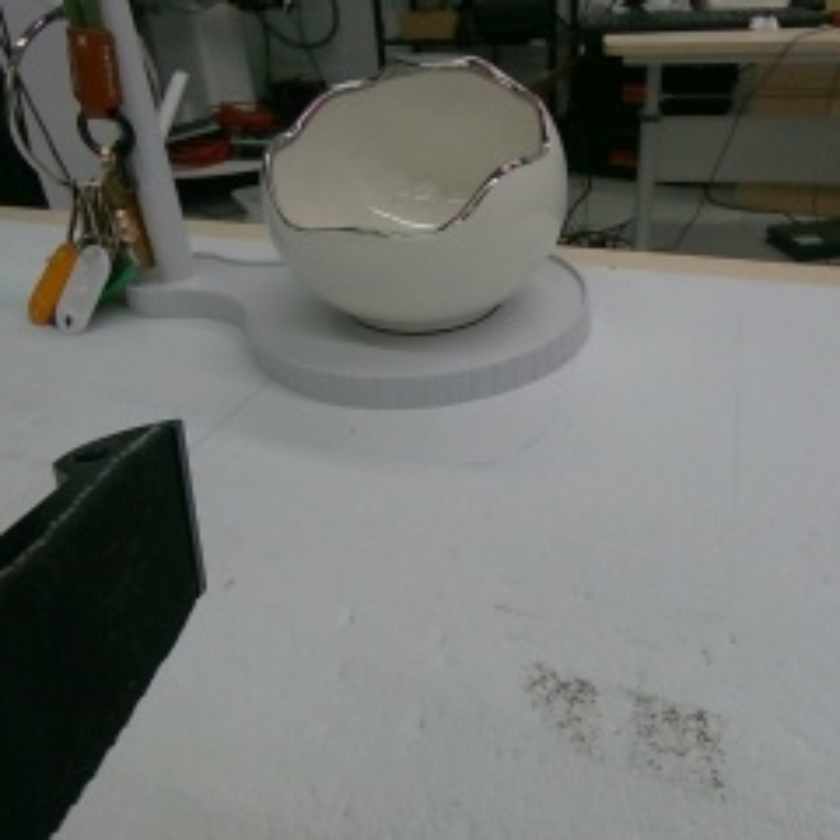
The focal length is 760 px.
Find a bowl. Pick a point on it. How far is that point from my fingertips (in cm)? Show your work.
Where the fingertips would meet: at (536, 462), depth ~ 11.2 cm
Bowl: at (418, 169), depth ~ 38.3 cm
Forward = object depth - fingertip depth = 38.3 - 11.2 = 27.1 cm
Right of the fingertips ~ -3.8 cm
Down from the fingertips ~ -13.2 cm
Total distance = sqrt(forward**2 + right**2 + down**2) = sqrt(27.1**2 + (-3.8)**2 + (-13.2)**2) = 30.4 cm
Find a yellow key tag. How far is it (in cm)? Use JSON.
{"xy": [47, 295], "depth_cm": 39.8}
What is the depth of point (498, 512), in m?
0.26
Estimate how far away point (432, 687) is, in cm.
20.2
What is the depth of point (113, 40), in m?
0.35
